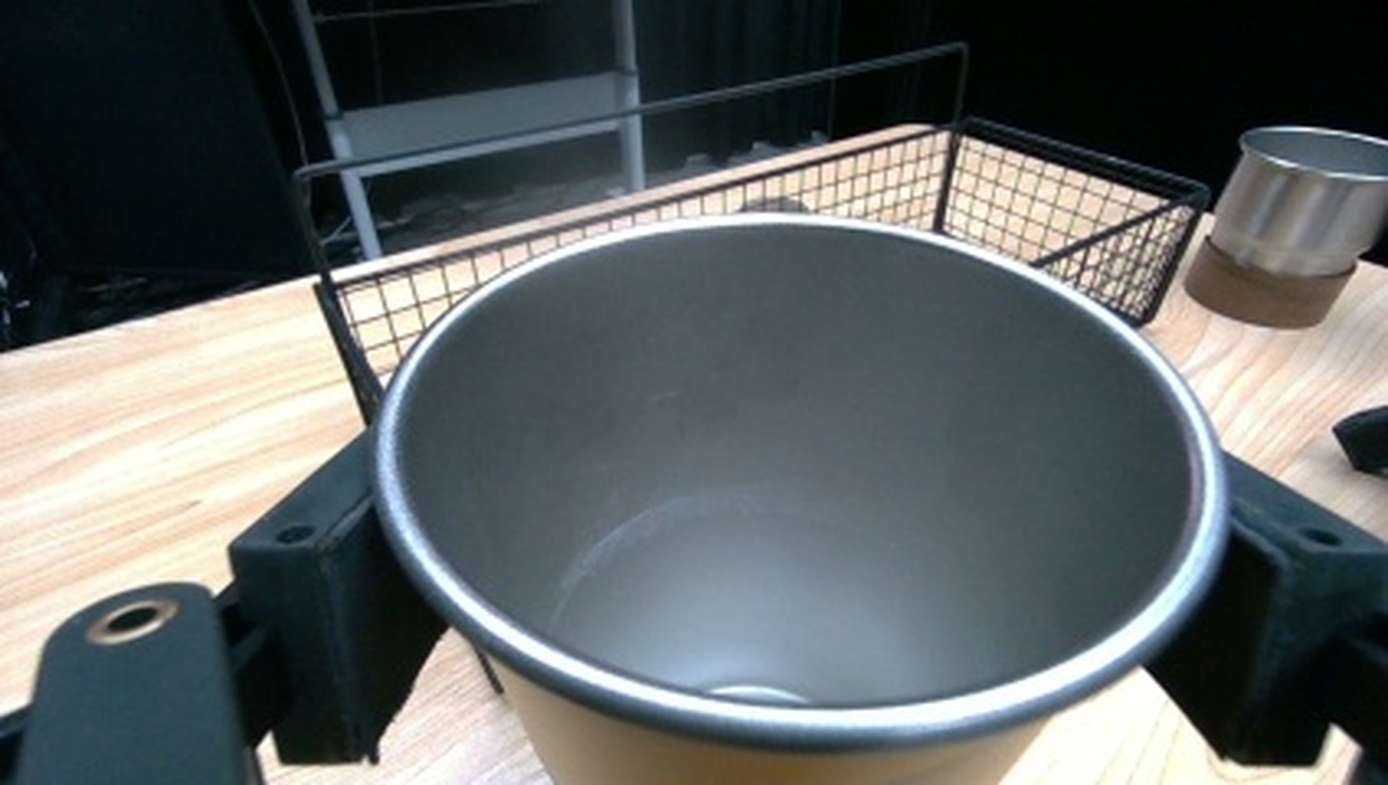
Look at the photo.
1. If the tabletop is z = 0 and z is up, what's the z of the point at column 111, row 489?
It's 0.0 cm up.
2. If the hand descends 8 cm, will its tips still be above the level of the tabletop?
yes
